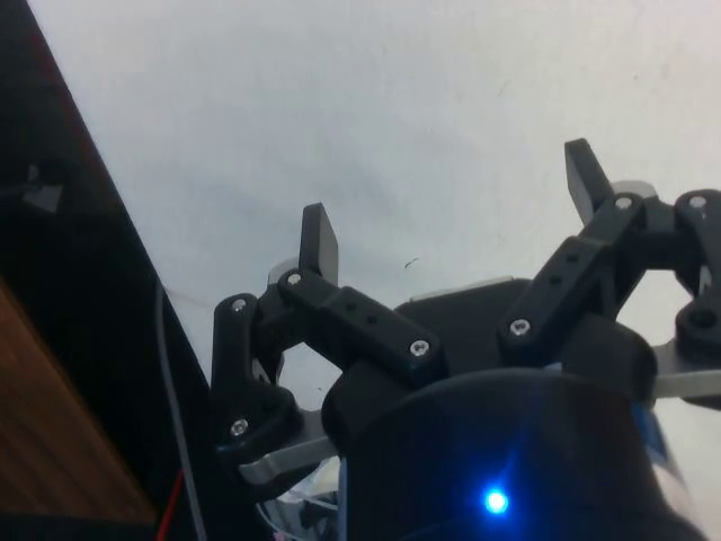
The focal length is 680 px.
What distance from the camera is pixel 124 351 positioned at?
37.48 inches

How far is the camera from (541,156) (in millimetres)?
487

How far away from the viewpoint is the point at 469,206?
1.727 feet

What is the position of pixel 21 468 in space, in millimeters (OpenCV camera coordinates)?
(-492, 268, 999)

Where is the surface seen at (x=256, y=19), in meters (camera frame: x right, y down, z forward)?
(-0.068, -0.169, 0.443)

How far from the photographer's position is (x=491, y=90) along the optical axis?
456 mm

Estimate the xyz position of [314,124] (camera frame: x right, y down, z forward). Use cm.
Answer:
(-3.4, -11.4, 49.2)

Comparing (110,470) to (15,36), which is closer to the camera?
(15,36)

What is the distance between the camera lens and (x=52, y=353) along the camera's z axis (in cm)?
80.5

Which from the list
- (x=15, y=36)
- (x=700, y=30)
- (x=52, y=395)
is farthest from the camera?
(x=52, y=395)

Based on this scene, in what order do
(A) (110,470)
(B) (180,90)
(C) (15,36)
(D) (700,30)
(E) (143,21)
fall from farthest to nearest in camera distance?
(A) (110,470)
(C) (15,36)
(B) (180,90)
(E) (143,21)
(D) (700,30)

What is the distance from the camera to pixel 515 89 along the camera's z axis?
0.454m

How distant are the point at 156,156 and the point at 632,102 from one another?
1.132 feet

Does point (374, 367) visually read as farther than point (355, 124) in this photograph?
No

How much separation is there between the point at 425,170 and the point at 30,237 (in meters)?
0.614

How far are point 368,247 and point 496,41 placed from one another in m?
0.199

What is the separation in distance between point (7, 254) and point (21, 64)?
0.753 ft

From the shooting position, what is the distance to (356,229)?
55.7 cm

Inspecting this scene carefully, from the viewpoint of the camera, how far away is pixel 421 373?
132mm

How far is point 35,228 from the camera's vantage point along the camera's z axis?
90.5 centimetres

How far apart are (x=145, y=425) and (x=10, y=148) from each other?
430 mm

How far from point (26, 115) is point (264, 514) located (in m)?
0.606

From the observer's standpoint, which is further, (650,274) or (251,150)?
(650,274)
